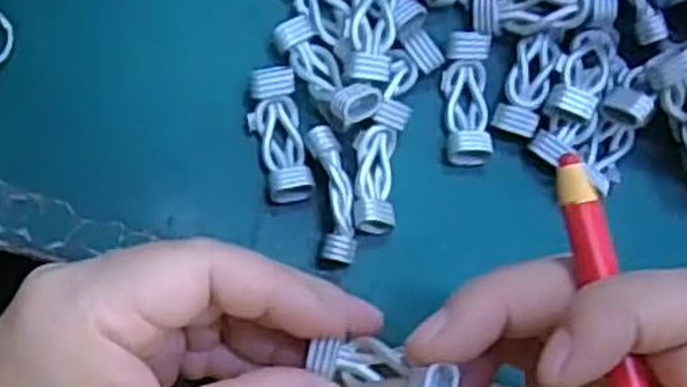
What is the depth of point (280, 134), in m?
0.283
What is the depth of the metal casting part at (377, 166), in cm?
28.9
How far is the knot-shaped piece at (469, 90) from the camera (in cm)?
29.4
